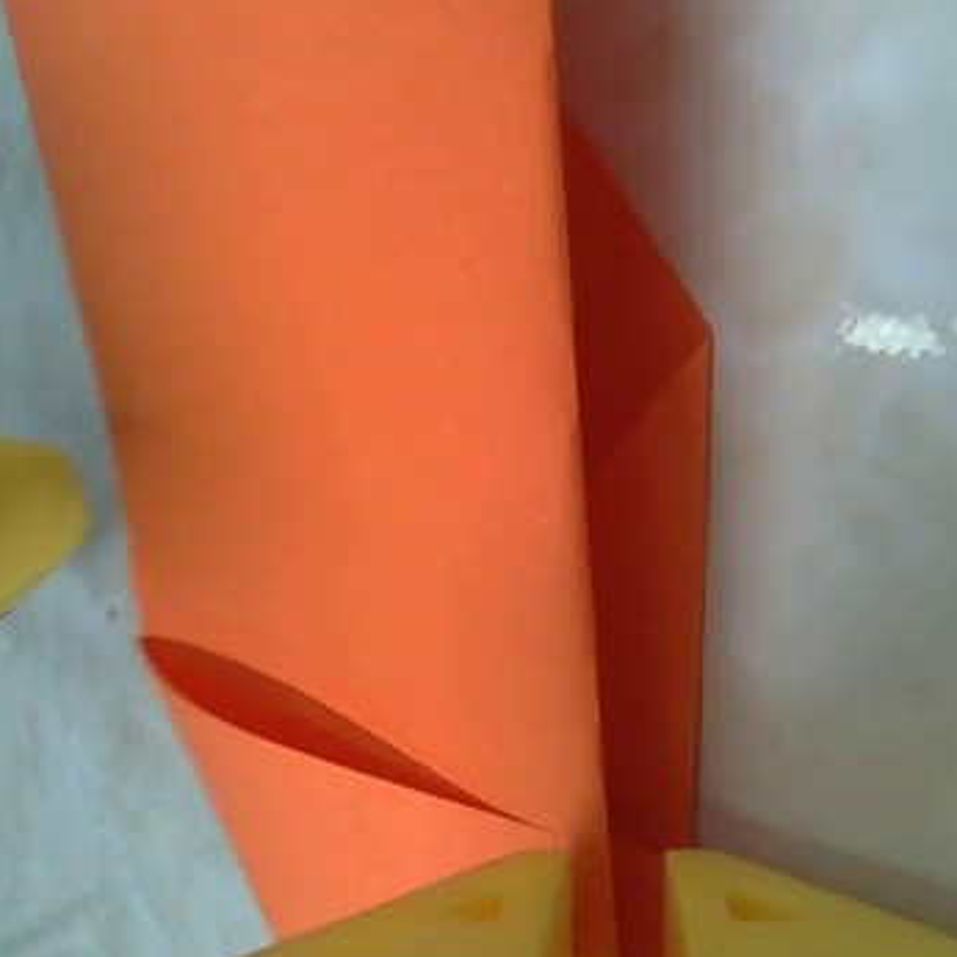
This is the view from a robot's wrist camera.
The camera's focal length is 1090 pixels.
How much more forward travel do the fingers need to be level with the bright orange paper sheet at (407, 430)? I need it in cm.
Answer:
3.1
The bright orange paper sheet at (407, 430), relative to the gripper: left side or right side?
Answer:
left
